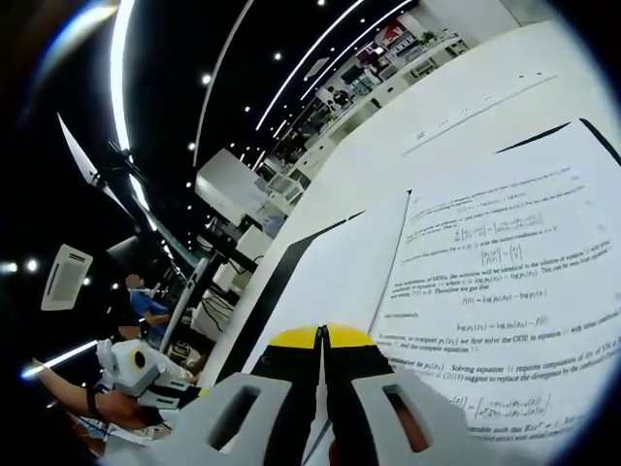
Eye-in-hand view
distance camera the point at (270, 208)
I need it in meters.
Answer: Close to 4.068 m.
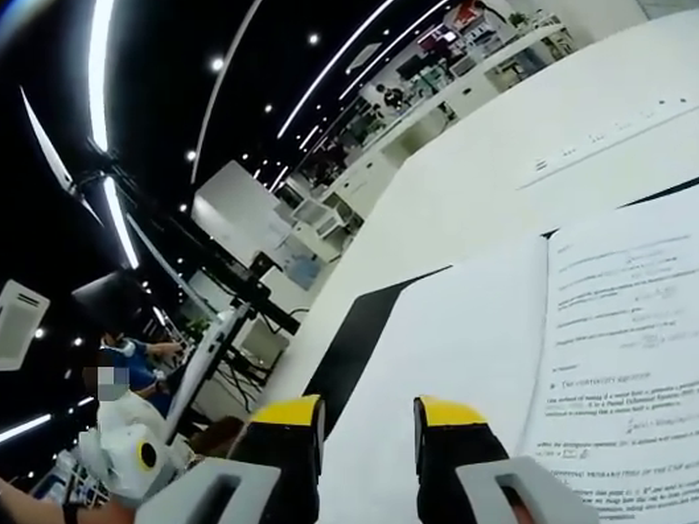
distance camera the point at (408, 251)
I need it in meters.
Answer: Close to 0.398 m.
